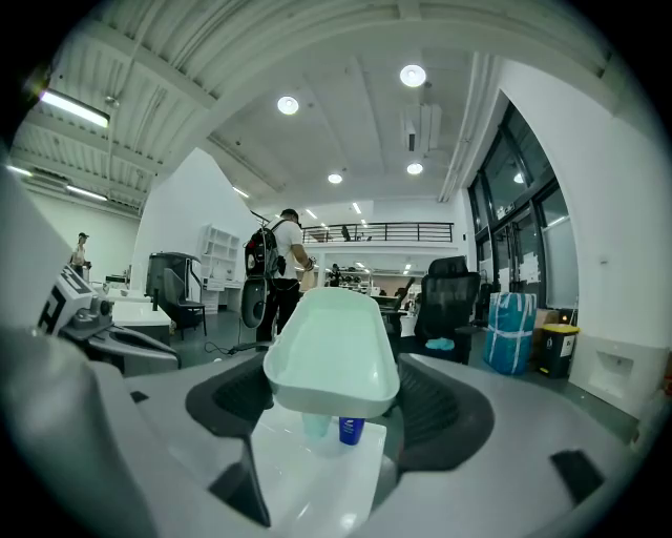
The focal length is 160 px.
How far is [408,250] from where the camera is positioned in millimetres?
4902

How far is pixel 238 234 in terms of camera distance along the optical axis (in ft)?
11.37

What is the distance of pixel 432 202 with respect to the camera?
5042mm

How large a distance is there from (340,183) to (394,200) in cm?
216.3

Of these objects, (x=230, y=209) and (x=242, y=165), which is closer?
(x=230, y=209)

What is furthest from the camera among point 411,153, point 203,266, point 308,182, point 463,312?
point 308,182

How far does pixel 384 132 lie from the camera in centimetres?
340.7

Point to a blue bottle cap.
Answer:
(351, 429)

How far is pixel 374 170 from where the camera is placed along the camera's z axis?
4.90 metres

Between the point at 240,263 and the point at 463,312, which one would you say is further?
the point at 240,263

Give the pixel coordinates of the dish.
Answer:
(331, 352)

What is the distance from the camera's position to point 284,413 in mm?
301

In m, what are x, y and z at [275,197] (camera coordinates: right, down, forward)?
(-2.781, -3.483, 6.529)

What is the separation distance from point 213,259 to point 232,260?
1.730 ft

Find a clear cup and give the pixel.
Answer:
[316, 425]

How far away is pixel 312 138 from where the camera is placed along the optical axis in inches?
148.19

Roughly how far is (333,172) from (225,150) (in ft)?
12.24

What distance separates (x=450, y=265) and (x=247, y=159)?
6.47 m

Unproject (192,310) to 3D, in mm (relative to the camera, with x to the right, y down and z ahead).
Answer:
(-1972, 502, 1699)

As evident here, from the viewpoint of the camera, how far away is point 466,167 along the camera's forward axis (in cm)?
308.1
